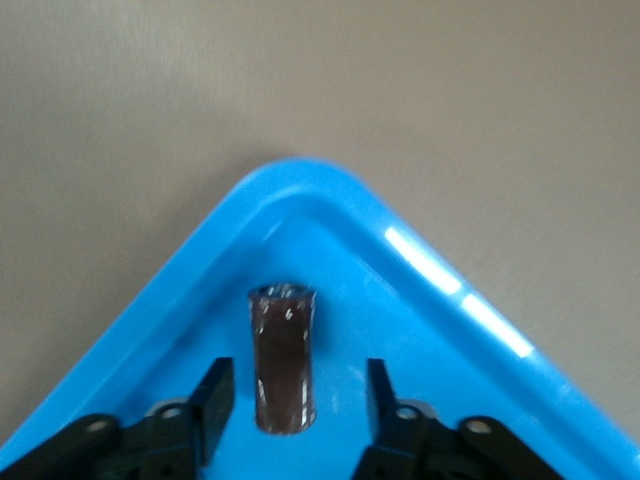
Is the dark brown capacitor located at (x=282, y=358) at a distance of less than 1 cm from the tips of the gripper fingers?
No.
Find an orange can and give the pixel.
Orange can not found.
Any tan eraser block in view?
No.
